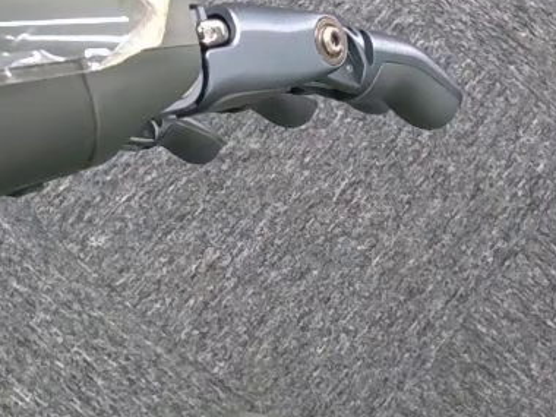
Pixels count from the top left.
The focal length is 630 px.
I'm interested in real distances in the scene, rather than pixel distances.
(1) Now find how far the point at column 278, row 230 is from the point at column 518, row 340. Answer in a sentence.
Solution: The distance separating the point at column 518, row 340 and the point at column 278, row 230 is roughly 0.187 meters.
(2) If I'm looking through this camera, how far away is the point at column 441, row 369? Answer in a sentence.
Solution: The distance between the lens and the point at column 441, row 369 is 0.421 meters.
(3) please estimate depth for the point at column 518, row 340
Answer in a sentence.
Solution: The camera depth at the point at column 518, row 340 is 0.432 meters.
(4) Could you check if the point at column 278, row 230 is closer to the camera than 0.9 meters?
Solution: yes
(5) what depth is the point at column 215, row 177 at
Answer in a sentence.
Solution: Along the camera's viewing axis, the point at column 215, row 177 is 0.440 meters out.
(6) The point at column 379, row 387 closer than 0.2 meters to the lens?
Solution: no
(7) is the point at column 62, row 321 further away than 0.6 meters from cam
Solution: no
